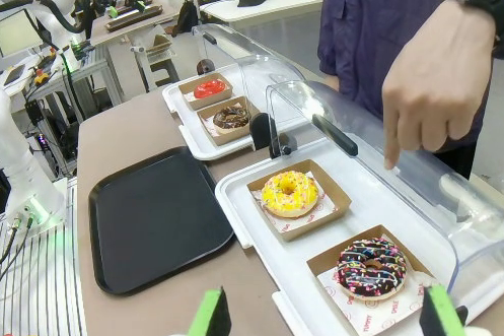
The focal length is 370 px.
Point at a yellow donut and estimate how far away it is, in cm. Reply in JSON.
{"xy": [291, 192], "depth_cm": 59.5}
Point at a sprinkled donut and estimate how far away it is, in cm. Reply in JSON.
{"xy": [372, 266], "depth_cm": 47.0}
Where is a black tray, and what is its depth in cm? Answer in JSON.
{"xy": [158, 220], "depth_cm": 63.2}
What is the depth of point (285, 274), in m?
0.509
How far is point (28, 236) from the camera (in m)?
0.709
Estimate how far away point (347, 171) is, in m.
0.649
